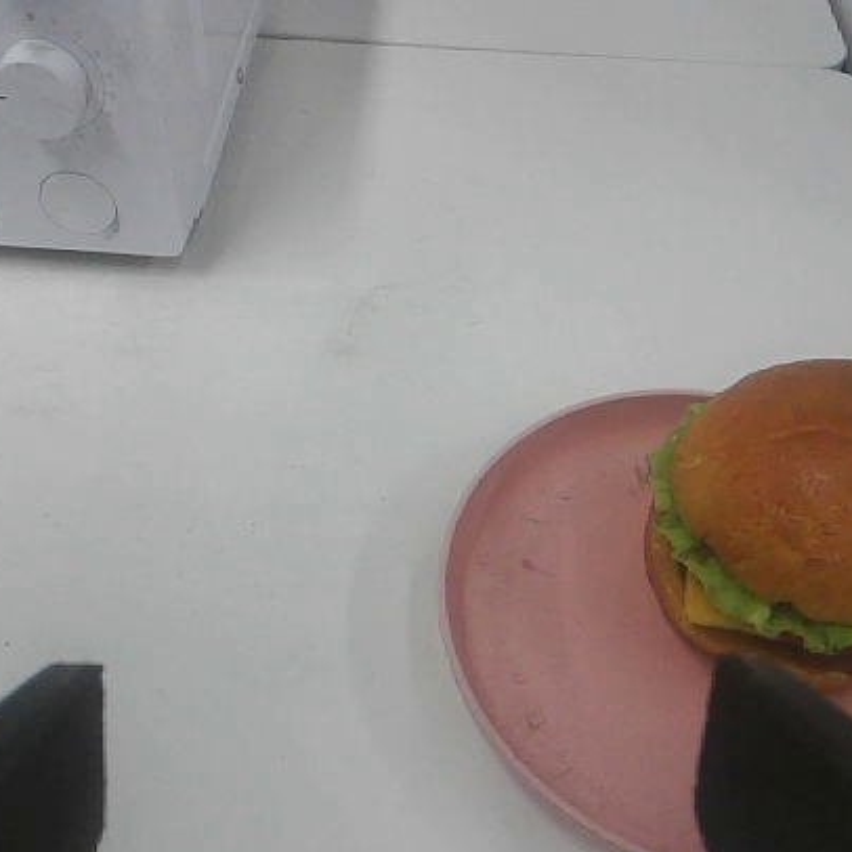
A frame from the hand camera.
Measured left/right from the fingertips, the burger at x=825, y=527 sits 13.5 centimetres right.
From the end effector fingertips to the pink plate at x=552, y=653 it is 27.7 centimetres.
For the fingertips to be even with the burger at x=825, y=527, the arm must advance 19.7 centimetres.
